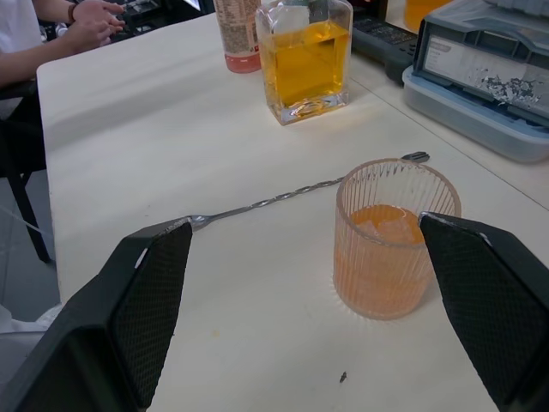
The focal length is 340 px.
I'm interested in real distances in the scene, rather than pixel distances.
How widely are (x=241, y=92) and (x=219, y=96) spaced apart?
0.030m

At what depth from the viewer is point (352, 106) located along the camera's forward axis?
1.342ft

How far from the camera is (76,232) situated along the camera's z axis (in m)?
0.312

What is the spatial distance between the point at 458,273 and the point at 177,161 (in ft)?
1.075

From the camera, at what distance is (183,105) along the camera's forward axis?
0.442 metres

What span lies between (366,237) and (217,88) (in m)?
0.357

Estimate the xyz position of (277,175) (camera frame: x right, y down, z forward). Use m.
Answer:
(0.004, -0.028, 0.341)

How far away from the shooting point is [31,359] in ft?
0.171

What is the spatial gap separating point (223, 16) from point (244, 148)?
19.0 cm

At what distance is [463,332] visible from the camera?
82 mm

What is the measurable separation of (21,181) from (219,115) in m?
0.924

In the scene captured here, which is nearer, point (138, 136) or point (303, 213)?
point (303, 213)

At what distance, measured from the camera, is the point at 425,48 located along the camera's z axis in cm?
35.7

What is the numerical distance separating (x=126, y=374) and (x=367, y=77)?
1.509 feet

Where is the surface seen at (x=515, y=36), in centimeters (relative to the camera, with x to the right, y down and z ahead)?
(20.6, -14.3, 28.3)

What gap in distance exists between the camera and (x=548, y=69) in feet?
0.910

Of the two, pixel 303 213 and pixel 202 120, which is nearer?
pixel 303 213

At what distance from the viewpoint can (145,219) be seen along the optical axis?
12.42 inches

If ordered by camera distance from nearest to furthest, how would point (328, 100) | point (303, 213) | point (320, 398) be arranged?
1. point (320, 398)
2. point (303, 213)
3. point (328, 100)

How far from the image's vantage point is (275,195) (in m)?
0.322

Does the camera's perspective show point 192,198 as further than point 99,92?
No

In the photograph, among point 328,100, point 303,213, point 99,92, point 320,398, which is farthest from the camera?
point 99,92

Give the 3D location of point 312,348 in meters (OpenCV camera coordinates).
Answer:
(0.026, 0.099, 0.228)
